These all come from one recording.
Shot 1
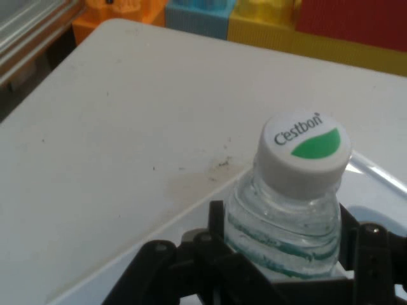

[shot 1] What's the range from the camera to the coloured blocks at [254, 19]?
It's roughly 87.5cm from the lens.

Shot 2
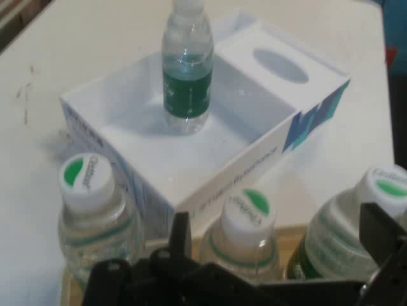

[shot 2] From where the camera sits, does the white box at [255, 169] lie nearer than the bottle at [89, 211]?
Nope

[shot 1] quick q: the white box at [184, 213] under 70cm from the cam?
Yep

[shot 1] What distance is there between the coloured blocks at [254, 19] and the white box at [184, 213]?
Roughly 69.3cm.

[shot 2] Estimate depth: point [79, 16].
Estimated at 67.5cm.

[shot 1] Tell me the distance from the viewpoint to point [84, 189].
Around 39.3cm.

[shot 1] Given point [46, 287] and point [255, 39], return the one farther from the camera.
Point [255, 39] is farther.

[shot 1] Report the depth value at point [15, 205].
It's roughly 37.4cm from the lens.

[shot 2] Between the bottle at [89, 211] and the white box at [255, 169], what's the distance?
24.8cm

